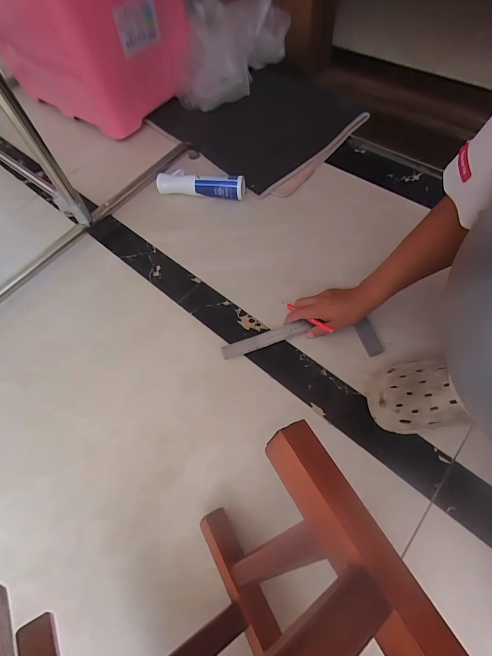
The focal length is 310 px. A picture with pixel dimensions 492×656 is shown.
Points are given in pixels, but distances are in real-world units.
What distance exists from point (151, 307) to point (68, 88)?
2.863ft

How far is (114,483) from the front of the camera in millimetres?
547

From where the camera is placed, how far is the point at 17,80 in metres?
1.036

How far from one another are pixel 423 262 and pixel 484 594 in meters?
0.488

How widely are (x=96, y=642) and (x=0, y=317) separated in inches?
25.00

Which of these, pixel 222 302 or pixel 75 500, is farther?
pixel 222 302

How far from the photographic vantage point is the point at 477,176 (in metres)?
0.333

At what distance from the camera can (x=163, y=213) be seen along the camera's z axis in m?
0.815

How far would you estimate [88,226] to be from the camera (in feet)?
2.494

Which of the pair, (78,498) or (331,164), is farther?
(331,164)

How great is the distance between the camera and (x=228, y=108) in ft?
3.493

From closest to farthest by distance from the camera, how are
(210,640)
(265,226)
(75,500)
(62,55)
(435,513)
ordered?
(210,640), (435,513), (75,500), (265,226), (62,55)

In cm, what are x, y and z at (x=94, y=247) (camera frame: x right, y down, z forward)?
(-37.6, -20.0, 76.5)

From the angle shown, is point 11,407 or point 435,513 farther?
point 11,407

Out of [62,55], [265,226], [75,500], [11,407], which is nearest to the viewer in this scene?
[75,500]

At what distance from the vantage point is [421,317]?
610 mm

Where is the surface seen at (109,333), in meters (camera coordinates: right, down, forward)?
(-0.293, 0.011, 0.664)

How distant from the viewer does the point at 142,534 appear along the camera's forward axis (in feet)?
1.683

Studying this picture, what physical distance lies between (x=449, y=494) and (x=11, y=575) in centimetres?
70.7

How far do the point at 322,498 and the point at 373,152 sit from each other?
975 millimetres

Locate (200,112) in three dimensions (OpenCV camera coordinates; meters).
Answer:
(-0.151, -0.721, 1.033)

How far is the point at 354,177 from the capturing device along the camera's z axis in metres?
0.845

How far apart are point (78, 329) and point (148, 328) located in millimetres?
150
